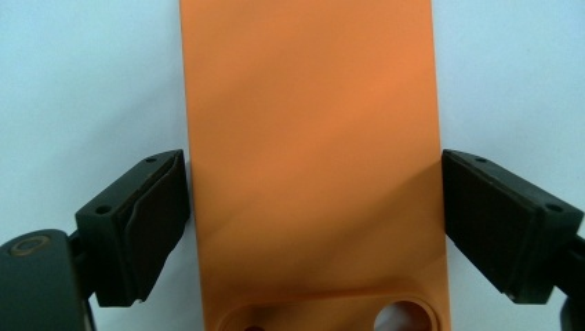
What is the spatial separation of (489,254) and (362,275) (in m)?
0.03

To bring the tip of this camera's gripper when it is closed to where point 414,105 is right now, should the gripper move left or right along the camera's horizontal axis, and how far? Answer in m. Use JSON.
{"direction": "right", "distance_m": 0.024}

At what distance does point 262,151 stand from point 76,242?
4.6cm

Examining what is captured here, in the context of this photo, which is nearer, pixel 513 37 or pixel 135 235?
pixel 135 235

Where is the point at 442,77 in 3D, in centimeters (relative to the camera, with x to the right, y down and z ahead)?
(5.1, -3.0, 10.1)

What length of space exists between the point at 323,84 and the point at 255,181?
1.27 inches

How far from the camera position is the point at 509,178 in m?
0.07

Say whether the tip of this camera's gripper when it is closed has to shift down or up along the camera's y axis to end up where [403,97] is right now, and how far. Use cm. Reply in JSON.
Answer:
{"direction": "up", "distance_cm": 2.1}

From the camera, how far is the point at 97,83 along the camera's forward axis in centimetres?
9.9

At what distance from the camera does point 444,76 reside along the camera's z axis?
0.332ft

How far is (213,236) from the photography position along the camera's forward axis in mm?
84

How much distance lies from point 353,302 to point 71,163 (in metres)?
0.10

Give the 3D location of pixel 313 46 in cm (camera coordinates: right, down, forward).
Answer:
(0.6, -3.2, 8.1)

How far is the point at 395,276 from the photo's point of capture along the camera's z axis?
86 millimetres

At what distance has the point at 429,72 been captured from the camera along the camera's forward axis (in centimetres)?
8.2

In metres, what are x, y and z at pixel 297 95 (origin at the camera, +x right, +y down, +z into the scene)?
(0.001, -0.019, 0.082)

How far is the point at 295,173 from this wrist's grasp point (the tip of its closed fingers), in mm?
30

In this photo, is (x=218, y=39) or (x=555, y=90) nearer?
(x=218, y=39)

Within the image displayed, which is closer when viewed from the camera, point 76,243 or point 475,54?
point 76,243

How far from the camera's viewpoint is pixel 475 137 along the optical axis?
10.2 cm

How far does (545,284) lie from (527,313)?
53mm

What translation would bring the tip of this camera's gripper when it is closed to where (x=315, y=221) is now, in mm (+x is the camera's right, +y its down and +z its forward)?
(-4, 14, -28)

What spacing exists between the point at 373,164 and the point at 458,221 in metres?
0.03

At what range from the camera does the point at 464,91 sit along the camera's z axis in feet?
0.33

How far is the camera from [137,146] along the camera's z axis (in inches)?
3.94
